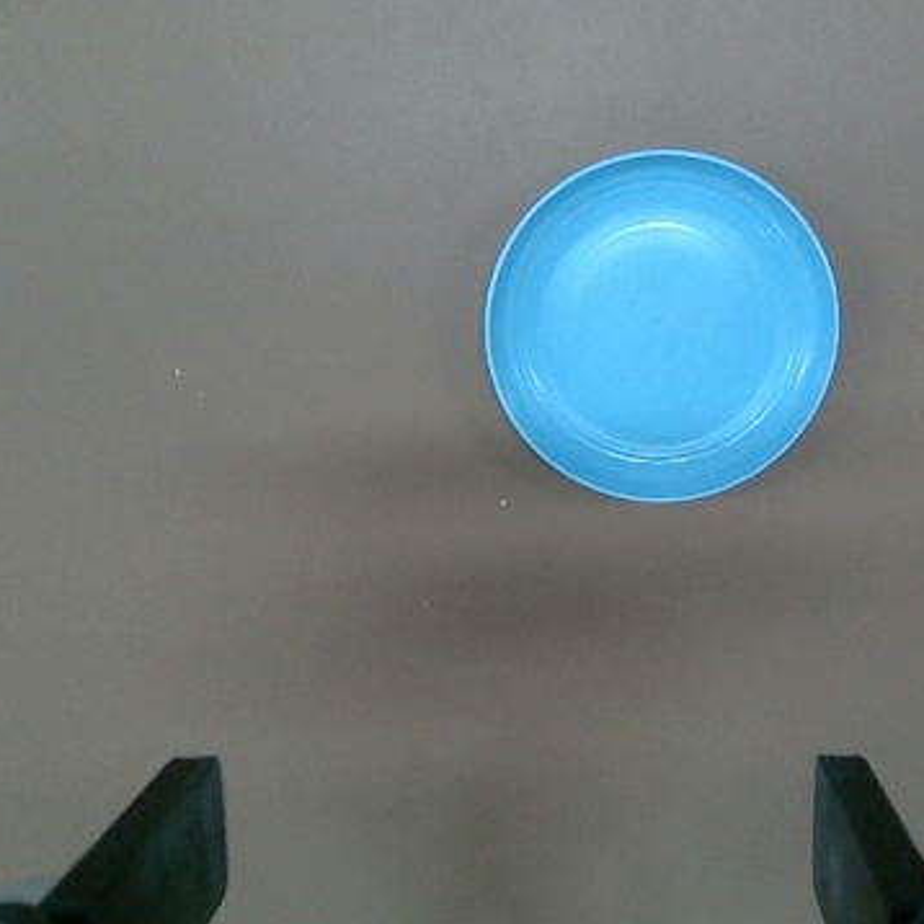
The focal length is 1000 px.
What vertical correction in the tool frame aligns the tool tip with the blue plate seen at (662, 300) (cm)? You'd move 8 cm up.
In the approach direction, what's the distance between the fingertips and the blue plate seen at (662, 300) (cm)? Estimated 42 cm.
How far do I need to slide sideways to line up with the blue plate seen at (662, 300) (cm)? Close to 5 cm to the right.
